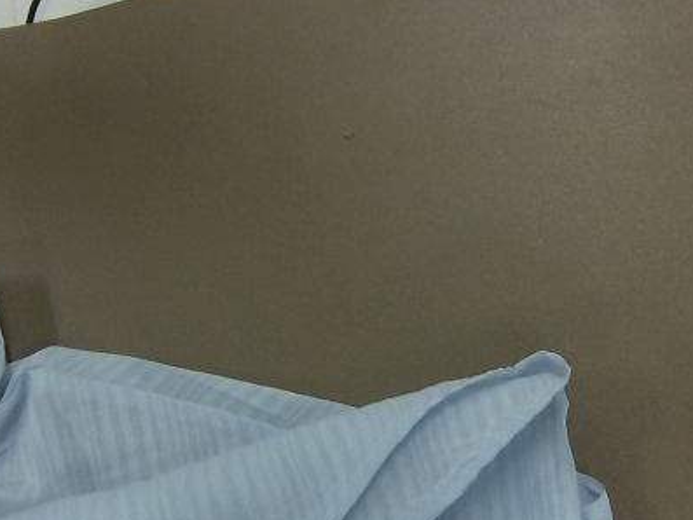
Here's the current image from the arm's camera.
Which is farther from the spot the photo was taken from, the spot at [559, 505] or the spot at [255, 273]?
spot at [255, 273]
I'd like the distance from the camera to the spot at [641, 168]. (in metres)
0.260
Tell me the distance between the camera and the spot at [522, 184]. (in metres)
0.267
